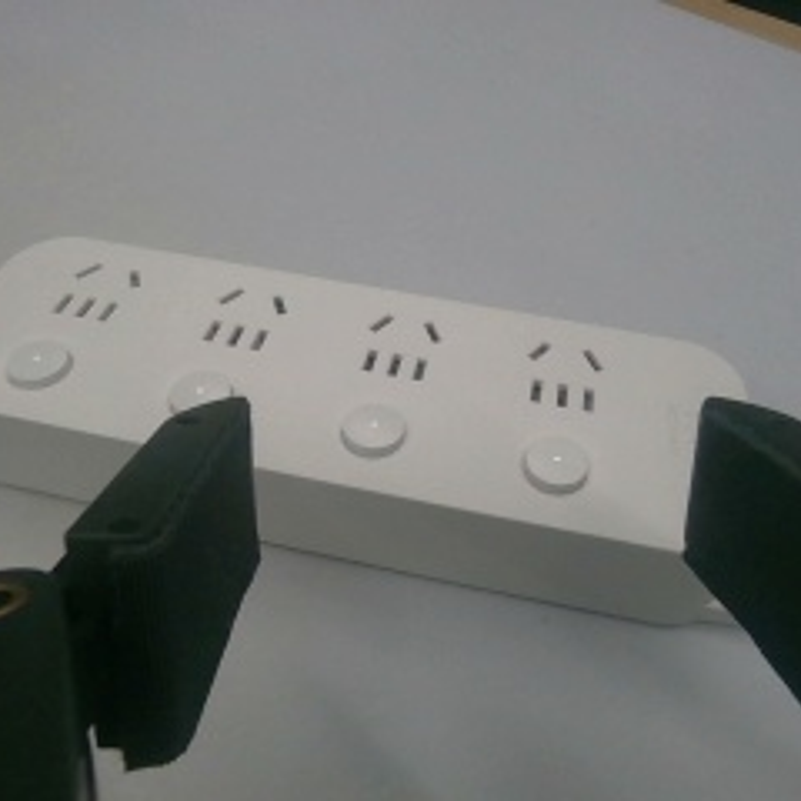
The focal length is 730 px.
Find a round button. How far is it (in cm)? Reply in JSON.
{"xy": [552, 458], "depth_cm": 16.3}
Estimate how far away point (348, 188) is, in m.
0.29
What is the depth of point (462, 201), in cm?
29.0
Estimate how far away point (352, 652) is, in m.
0.17
